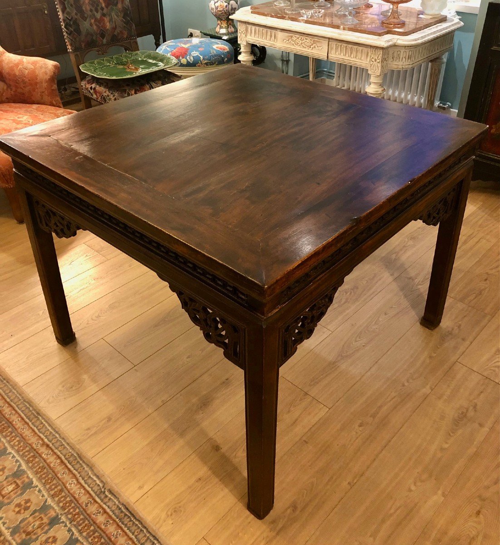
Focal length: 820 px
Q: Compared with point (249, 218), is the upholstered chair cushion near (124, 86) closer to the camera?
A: no
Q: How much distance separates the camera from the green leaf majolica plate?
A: 369 centimeters
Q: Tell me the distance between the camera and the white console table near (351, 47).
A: 337 centimeters
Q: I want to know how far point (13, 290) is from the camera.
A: 290 centimeters
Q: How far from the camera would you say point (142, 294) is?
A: 288 centimeters
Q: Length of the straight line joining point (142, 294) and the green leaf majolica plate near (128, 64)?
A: 132 centimeters
